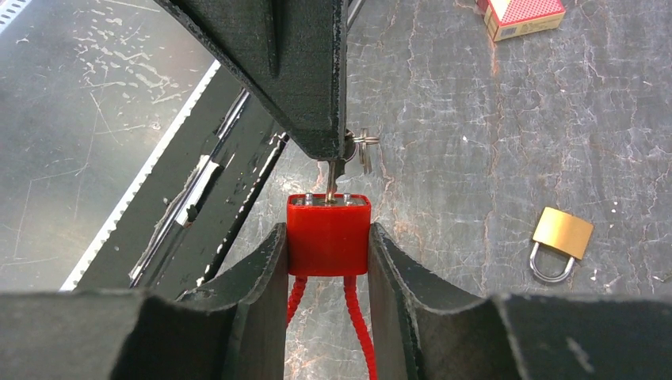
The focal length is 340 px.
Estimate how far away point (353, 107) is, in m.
0.351
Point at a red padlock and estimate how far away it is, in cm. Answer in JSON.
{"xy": [327, 226], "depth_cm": 13.3}
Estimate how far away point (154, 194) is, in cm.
34.4
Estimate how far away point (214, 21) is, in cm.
10.6
